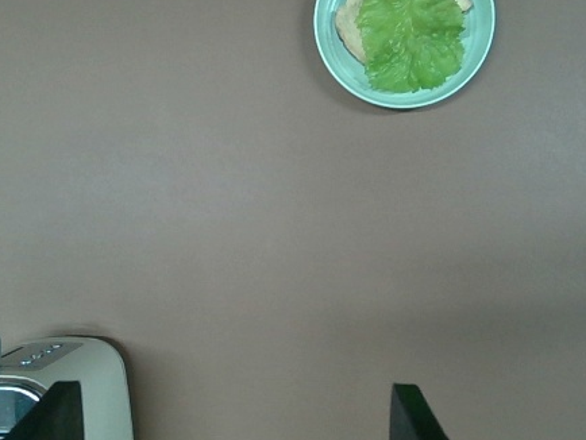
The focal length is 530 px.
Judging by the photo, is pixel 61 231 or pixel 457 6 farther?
pixel 61 231

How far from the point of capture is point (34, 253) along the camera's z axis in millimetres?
628

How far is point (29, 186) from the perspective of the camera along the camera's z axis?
62.7 centimetres

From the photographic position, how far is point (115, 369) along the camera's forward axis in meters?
0.584

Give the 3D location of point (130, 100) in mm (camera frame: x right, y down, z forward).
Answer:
(-196, -144, 621)

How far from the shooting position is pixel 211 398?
622mm

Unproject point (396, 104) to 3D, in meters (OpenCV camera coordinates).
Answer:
(0.116, -0.130, 0.594)

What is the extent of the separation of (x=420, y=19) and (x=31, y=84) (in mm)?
465

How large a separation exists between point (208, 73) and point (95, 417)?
1.312ft

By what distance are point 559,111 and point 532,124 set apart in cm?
3.3

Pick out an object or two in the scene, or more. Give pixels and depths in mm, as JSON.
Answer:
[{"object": "beige toaster", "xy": [110, 428], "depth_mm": 551}, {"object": "mint-green plate", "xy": [327, 24], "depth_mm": 595}]

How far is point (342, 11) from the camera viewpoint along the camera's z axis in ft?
1.929

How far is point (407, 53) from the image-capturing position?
58.1 centimetres

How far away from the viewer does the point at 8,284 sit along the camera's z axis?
0.630 metres

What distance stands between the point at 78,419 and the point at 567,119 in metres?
0.612

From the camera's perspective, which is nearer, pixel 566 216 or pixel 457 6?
pixel 457 6

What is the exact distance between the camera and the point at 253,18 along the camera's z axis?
61.5 cm
